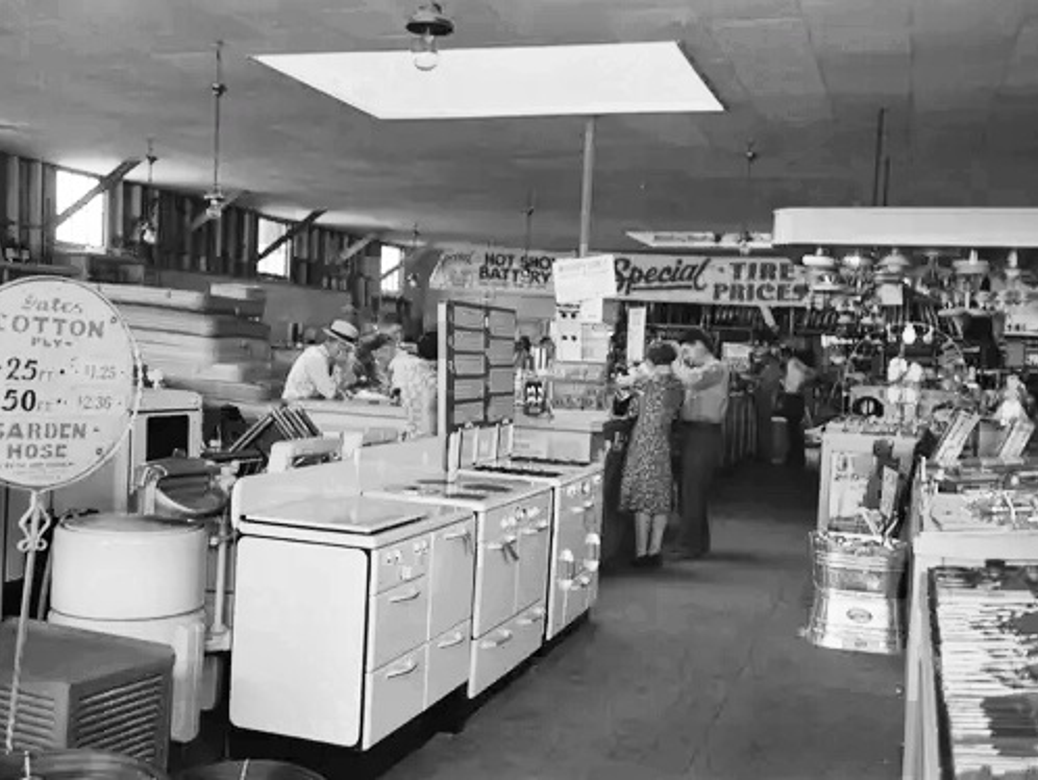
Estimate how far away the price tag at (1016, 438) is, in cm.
606.8
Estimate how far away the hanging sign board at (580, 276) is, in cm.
702.3
